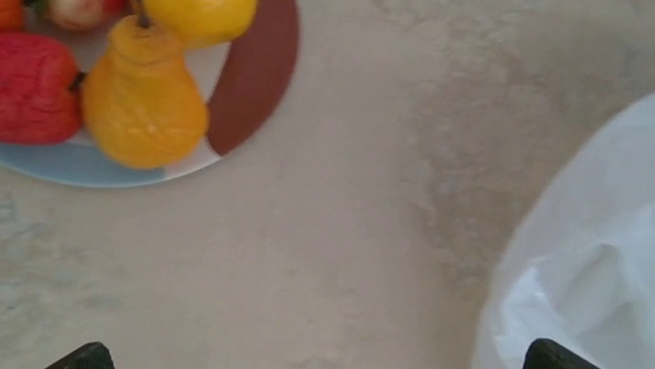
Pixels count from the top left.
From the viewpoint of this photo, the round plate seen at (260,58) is 34.3 cm away.
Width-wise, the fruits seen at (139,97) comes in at 6.1 cm.
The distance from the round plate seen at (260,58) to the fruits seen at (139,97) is 11.9 cm.
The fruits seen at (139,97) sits 24.6 cm from the camera.
